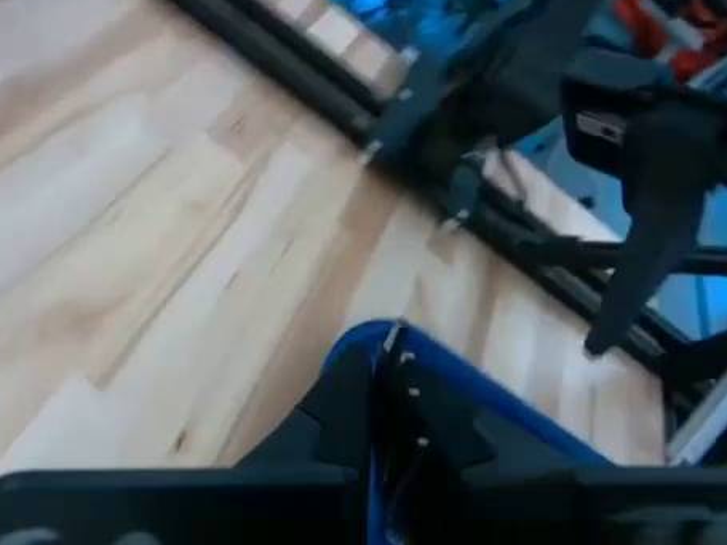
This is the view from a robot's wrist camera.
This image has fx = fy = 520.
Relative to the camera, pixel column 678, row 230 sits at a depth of 175 mm.
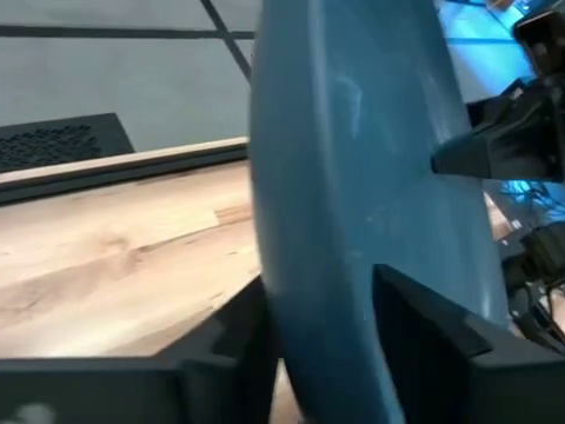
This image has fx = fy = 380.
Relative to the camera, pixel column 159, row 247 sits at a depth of 483 mm.
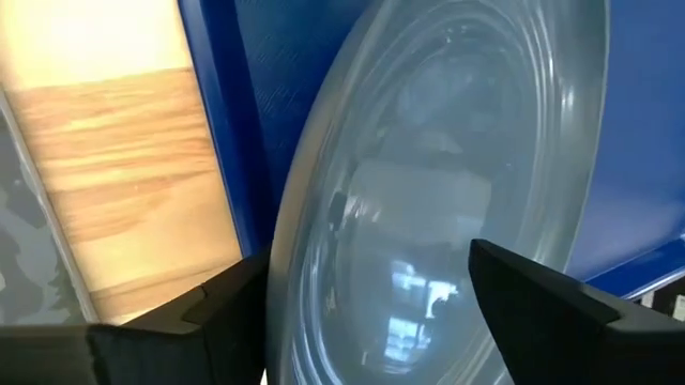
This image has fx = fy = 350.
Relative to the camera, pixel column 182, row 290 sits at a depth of 173 mm.
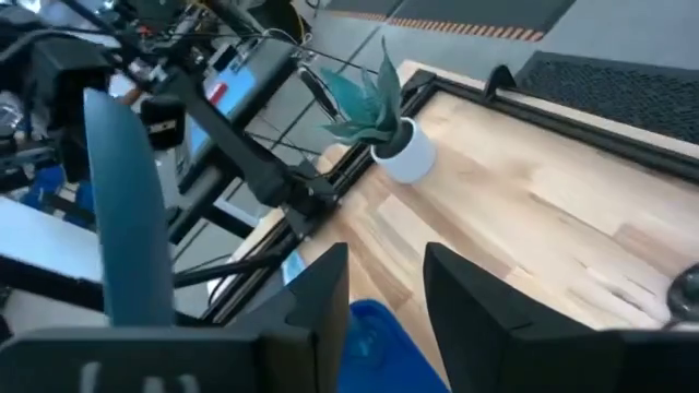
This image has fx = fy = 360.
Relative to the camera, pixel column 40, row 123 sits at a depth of 323 mm.
